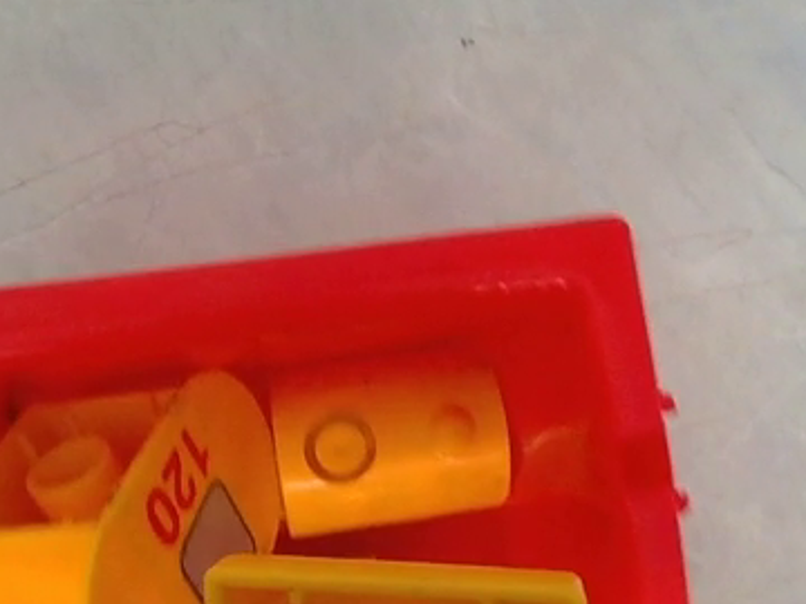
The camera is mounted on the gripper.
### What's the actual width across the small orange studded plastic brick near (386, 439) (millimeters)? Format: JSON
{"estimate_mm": 42}

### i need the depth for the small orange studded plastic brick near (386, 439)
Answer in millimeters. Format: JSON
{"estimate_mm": 163}

